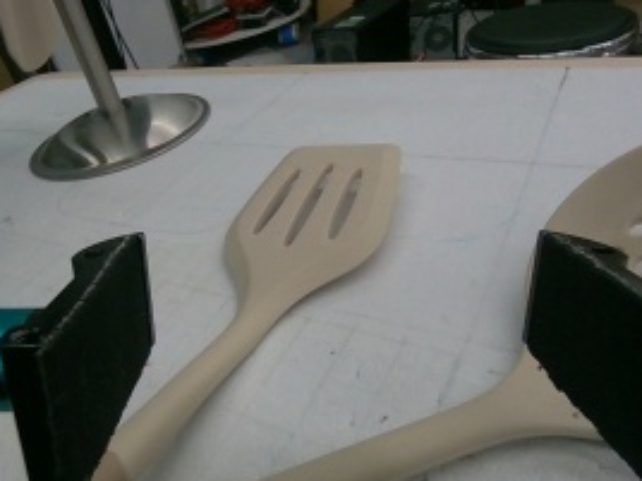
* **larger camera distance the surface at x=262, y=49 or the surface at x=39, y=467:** the surface at x=262, y=49
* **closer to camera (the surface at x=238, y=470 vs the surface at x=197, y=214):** the surface at x=238, y=470
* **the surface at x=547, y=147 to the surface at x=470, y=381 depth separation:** 10.7 centimeters
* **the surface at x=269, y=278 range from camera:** 21.5 centimeters
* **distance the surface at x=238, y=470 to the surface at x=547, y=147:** 22.1 centimeters
